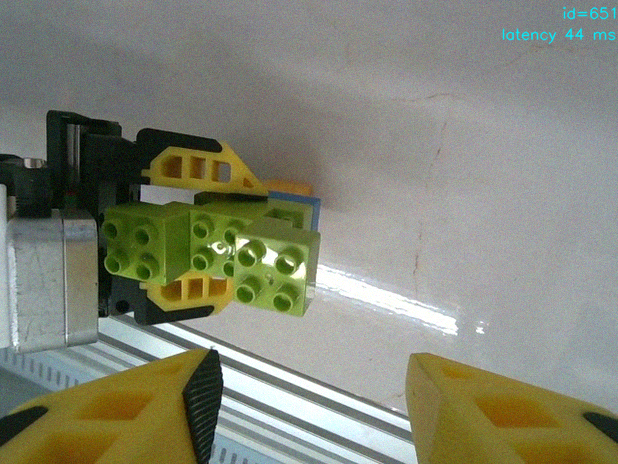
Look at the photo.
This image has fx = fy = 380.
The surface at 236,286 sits 16 cm from the camera.
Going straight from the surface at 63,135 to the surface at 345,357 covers 23 cm.
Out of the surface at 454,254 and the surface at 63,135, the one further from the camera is the surface at 454,254.
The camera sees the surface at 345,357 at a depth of 29 cm.
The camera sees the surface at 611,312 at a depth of 24 cm.
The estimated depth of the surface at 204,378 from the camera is 8 cm.
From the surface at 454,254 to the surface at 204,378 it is 21 cm.
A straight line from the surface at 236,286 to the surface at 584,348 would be 24 cm long.
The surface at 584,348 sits 25 cm from the camera.
